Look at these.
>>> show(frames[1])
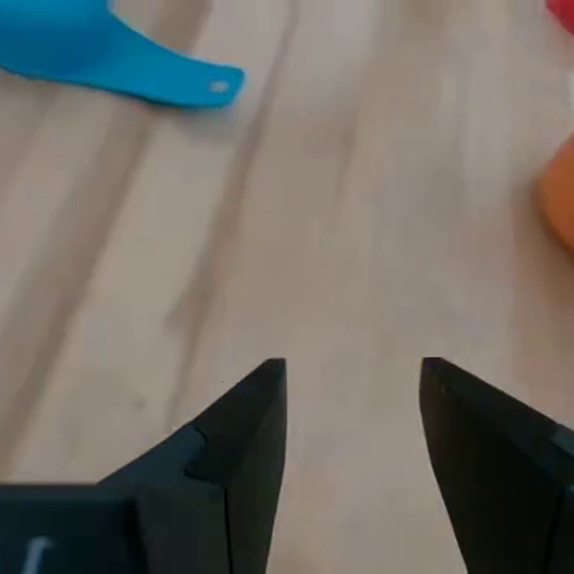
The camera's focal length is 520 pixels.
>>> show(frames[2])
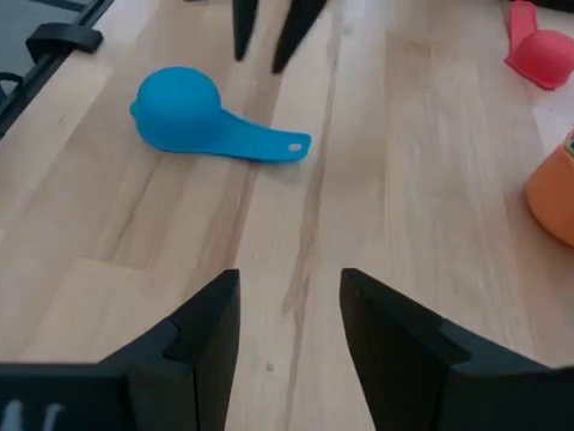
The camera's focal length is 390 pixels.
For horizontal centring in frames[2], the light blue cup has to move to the right.
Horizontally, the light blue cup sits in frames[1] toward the left.
